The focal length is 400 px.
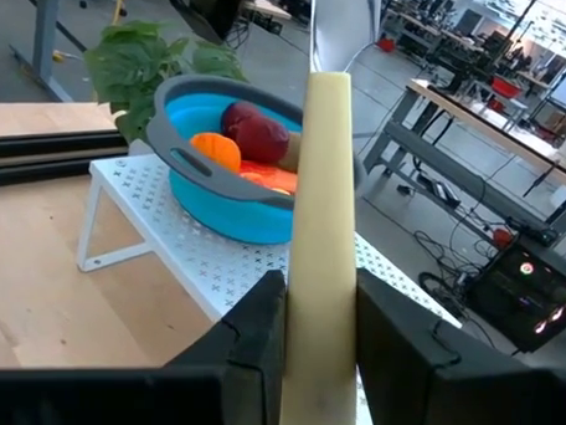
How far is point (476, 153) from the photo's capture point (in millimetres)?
3199

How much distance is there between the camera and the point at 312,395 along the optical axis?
8.7cm

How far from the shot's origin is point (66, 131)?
0.582 m

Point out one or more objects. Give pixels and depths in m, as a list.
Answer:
- pale yellow knife handle (322, 228): 0.094 m

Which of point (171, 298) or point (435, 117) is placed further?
point (435, 117)

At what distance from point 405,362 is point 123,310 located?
0.395 meters

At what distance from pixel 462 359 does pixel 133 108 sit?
44.0 cm

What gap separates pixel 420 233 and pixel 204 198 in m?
2.832

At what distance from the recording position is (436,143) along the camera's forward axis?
314.2 centimetres

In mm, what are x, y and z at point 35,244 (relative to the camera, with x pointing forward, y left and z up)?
(423, 267, -34)

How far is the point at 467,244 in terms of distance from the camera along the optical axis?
293.8 cm

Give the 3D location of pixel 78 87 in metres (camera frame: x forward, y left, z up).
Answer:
(2.414, 1.248, 0.762)

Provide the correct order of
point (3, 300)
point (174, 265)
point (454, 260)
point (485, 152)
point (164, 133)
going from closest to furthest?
point (164, 133) → point (174, 265) → point (3, 300) → point (454, 260) → point (485, 152)

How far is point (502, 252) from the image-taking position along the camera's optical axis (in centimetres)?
229.4

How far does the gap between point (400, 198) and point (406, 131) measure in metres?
0.655

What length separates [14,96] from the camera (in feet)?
6.812

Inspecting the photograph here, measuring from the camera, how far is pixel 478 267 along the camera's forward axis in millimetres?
2655

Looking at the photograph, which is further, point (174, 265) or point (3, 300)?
point (3, 300)
